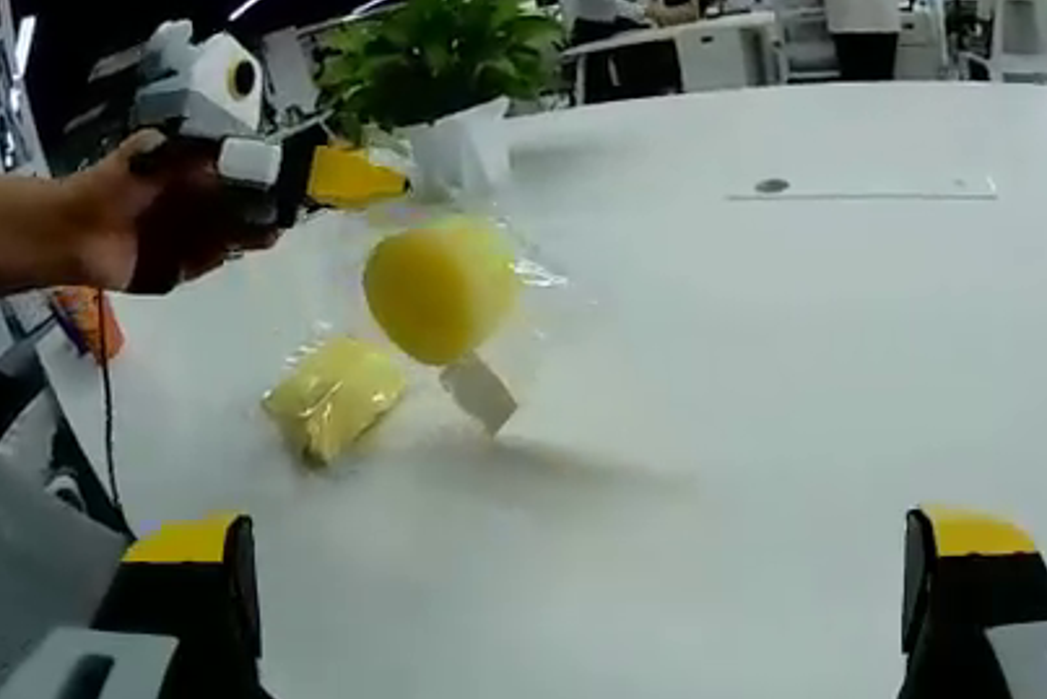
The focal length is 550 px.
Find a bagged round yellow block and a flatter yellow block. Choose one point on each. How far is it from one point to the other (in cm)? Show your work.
Bagged round yellow block: pixel (440, 292), depth ≈ 24.7 cm
Flatter yellow block: pixel (336, 393), depth ≈ 35.3 cm
Gap across the image ≈ 13.1 cm
Depth gap = 35.3 − 24.7 = 10.6 cm
Straight-line distance = √(gap across the image² + depth gap²) = √(13.1² + 10.6²) = 16.9 cm
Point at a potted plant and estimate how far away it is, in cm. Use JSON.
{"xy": [427, 63], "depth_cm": 67.2}
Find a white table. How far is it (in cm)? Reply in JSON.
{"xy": [840, 448], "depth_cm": 25.1}
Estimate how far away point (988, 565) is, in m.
0.064
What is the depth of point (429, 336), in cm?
25.6
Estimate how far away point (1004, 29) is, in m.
1.696
